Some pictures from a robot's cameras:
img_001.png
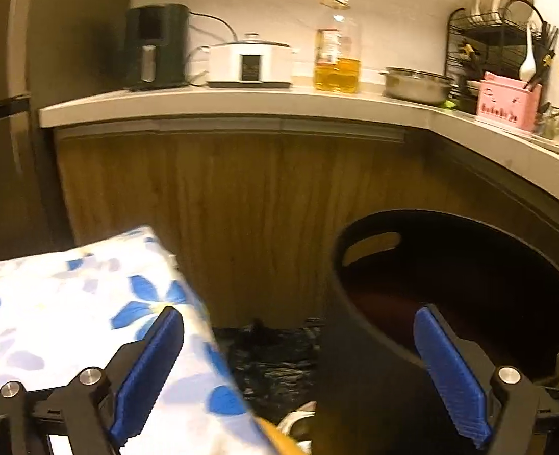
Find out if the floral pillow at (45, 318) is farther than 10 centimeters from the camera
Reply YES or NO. YES
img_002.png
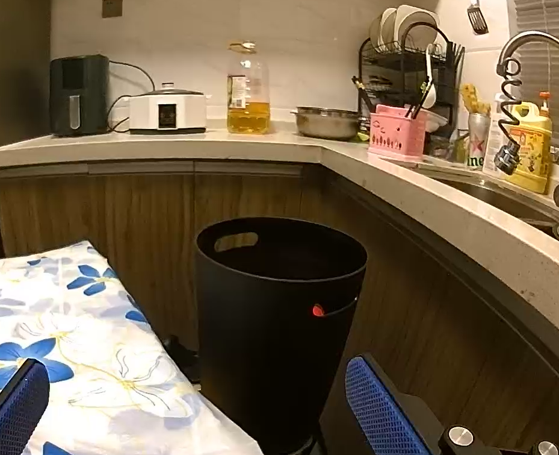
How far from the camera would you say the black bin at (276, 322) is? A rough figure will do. Its depth is about 38 centimeters.
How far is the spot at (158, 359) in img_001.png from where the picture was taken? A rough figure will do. Roughly 9 centimeters from the viewpoint.
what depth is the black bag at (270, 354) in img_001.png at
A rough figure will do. About 80 centimeters from the camera.
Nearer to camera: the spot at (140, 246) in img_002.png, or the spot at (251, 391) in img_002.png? Closer: the spot at (251, 391) in img_002.png
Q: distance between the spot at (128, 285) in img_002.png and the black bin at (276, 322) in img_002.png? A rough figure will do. That's roughly 78 centimeters.
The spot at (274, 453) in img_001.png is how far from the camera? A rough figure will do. Its depth is about 17 centimeters.
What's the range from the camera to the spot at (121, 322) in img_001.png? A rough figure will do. I'd estimate 26 centimeters.
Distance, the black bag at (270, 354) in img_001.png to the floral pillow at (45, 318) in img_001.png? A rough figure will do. The distance is about 65 centimeters.
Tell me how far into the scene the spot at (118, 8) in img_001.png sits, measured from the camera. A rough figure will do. 87 centimeters, roughly.
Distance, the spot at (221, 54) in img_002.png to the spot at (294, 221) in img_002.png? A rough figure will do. Straight line: 109 centimeters.
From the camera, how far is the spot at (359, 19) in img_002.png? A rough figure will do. Looks like 142 centimeters.
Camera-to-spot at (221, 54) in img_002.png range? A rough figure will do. Around 137 centimeters.
